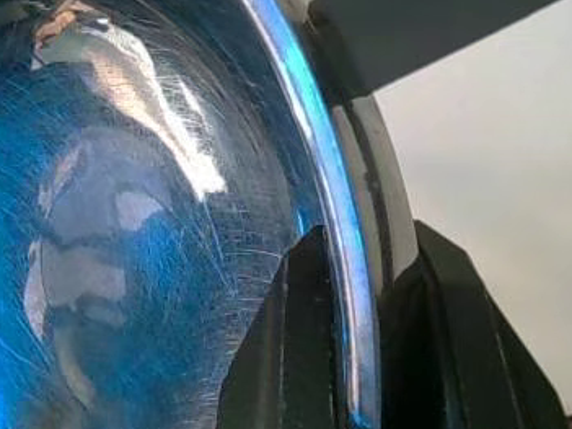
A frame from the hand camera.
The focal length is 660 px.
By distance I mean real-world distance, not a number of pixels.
Q: How far are the spot at pixel x=220, y=216 and the spot at pixel x=145, y=79 from each other? Reply in plain English.
A: A straight line from the spot at pixel x=220, y=216 to the spot at pixel x=145, y=79 would be 1.2 inches long.
Q: How far are the spot at pixel x=144, y=111 and the spot at pixel x=157, y=250 from each other? Reply in plain English.
A: A straight line from the spot at pixel x=144, y=111 to the spot at pixel x=157, y=250 would be 1.1 inches long.
Q: How far are the spot at pixel x=297, y=100 and the spot at pixel x=367, y=108 from each other? Reply in plain English.
A: A straight line from the spot at pixel x=297, y=100 to the spot at pixel x=367, y=108 would be 0.6 inches long.
Q: The spot at pixel x=155, y=194 is it farther from camera than the spot at pixel x=367, y=108?
A: Yes.
Q: Find the distance between the spot at pixel x=220, y=216 and the camera. Reply in plain English.
A: From the lens, the spot at pixel x=220, y=216 is about 4.9 inches away.
